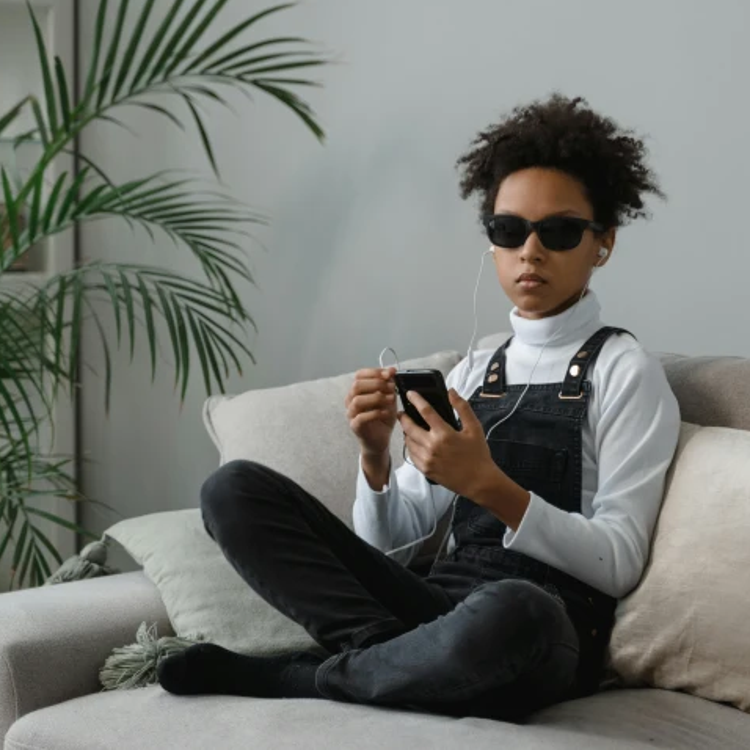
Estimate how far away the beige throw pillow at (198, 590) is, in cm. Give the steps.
Edges: (105, 532), (317, 646)
Real size ≈ 37.8 cm
Size in pixels = √((317 − 105)² + (646 − 532)²) = 241 px
Focal length ≈ 1430 px
Distance = focal length × real size / size in pixels = 1430 × 37.8 / 241 = 224.3 cm
